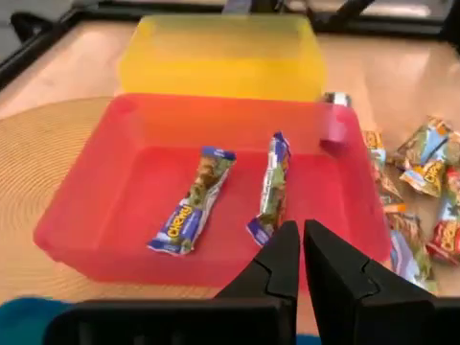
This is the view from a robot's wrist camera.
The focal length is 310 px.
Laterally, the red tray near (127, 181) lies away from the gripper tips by 16.5 centimeters left.
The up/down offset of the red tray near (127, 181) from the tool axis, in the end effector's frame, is 6.5 centimeters down.
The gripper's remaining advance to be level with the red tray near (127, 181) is 21.7 centimeters.
